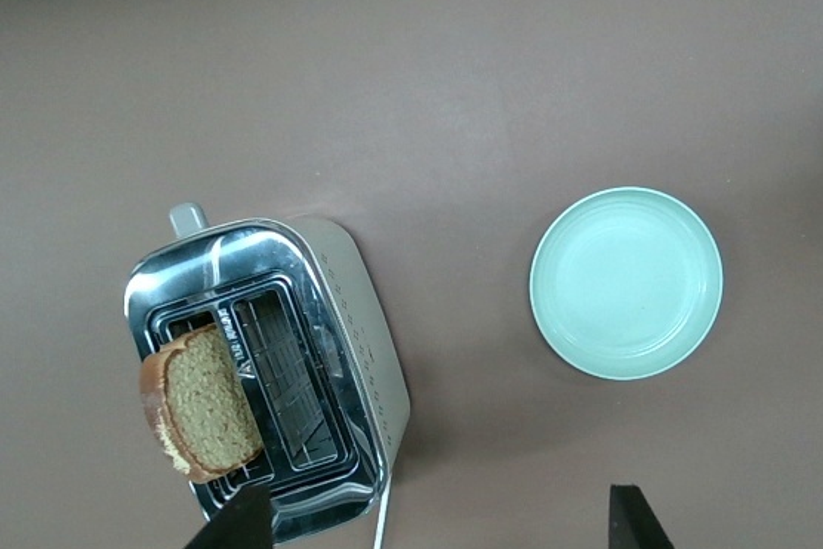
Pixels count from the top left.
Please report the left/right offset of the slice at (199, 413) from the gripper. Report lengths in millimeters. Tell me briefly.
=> I'd say 189mm left.
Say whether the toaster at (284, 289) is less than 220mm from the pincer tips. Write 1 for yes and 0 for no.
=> 0
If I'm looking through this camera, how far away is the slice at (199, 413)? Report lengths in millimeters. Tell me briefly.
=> About 405mm.
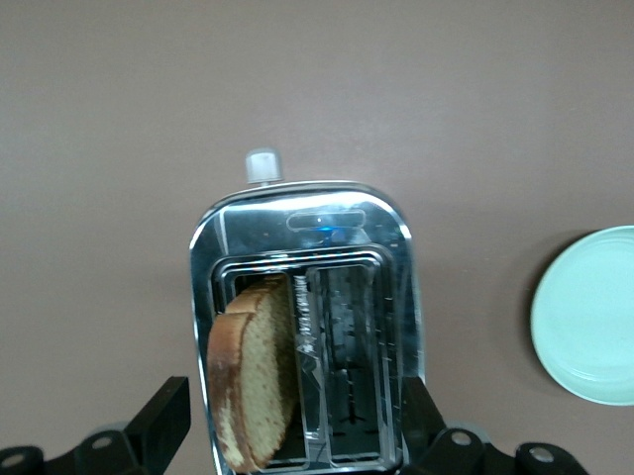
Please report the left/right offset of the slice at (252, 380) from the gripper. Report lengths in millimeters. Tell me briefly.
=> I'd say 29mm left.
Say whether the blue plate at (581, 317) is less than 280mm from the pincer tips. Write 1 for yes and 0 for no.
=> 0
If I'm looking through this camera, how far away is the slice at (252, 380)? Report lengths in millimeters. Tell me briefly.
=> About 223mm.
